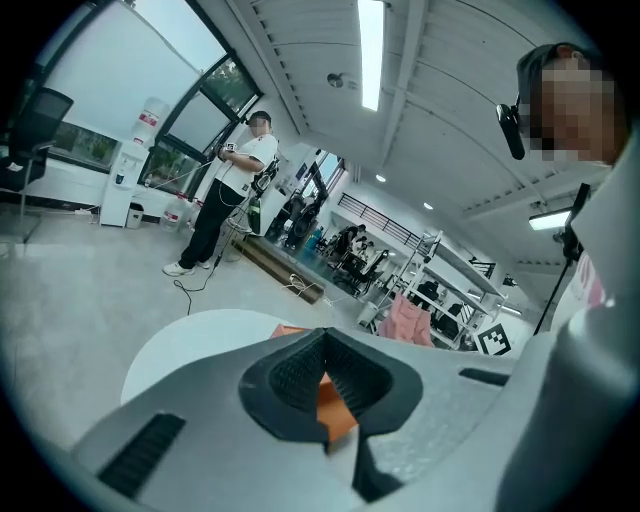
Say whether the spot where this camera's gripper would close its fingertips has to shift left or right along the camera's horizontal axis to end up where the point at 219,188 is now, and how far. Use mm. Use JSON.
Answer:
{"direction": "left", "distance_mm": 940}

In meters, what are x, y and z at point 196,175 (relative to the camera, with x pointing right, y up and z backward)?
(-2.079, 1.313, -1.903)

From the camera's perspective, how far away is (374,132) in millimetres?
2084

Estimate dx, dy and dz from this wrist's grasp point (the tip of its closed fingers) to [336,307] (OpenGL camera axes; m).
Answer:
(0.262, -0.949, -2.652)

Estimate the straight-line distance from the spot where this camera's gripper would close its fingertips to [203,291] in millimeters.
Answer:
1574

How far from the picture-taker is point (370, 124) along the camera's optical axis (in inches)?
76.84

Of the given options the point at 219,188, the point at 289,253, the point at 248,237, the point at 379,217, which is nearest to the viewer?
the point at 219,188

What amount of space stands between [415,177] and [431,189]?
0.405 meters

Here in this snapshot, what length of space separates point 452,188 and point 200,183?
171.62 inches

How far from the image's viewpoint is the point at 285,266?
2712mm

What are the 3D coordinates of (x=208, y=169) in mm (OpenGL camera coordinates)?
(-1875, 1408, -1952)

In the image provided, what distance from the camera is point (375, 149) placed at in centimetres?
248.6

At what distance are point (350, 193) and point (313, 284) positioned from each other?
4.810 meters

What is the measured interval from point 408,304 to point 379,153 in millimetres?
2797

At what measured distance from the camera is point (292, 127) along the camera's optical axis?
105.36 inches

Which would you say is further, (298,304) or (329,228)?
(329,228)

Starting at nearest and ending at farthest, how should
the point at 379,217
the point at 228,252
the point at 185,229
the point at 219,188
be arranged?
the point at 219,188, the point at 185,229, the point at 228,252, the point at 379,217

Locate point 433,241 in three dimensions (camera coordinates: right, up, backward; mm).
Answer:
(1734, 206, -2046)

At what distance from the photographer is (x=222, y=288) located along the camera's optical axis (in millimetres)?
1402

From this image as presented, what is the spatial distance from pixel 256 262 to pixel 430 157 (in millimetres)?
3358

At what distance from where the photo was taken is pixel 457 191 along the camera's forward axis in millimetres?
2058

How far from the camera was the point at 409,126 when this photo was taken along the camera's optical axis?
157.3cm

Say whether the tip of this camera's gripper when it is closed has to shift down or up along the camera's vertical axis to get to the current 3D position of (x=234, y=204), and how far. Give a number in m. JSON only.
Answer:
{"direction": "up", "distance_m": 0.533}

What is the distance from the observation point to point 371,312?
2.619 meters

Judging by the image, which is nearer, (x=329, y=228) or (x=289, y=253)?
(x=289, y=253)

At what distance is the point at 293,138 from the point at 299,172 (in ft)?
3.481

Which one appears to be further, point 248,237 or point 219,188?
point 248,237
